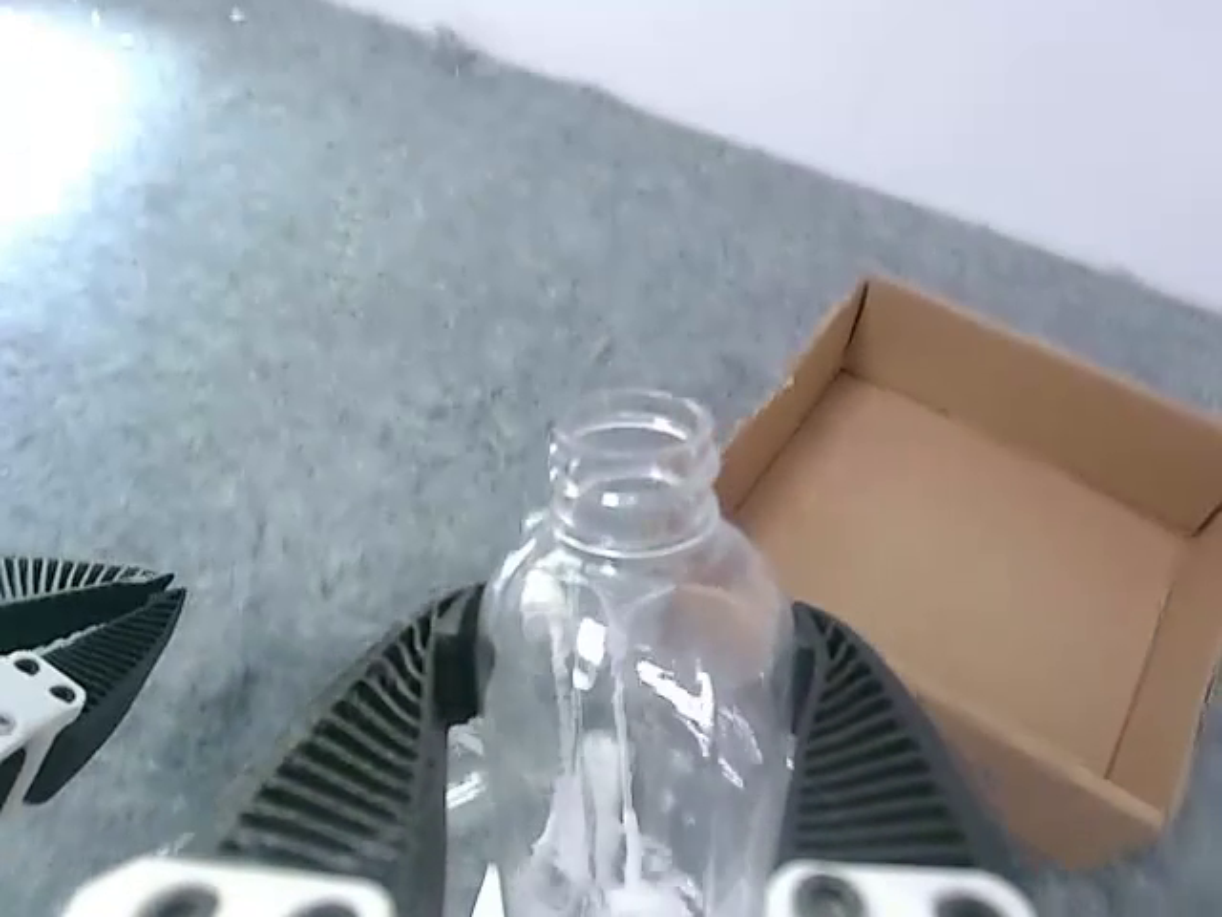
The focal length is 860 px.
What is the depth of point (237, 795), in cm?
8.5
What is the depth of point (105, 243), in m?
0.43
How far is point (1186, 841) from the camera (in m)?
0.28
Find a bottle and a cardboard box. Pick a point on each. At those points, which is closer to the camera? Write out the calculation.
Bottle: pixel (613, 736), depth: about 11.4 cm
Cardboard box: pixel (999, 507), depth: about 34.7 cm
Comparison: 11.4 < 34.7
Closer to the camera: bottle
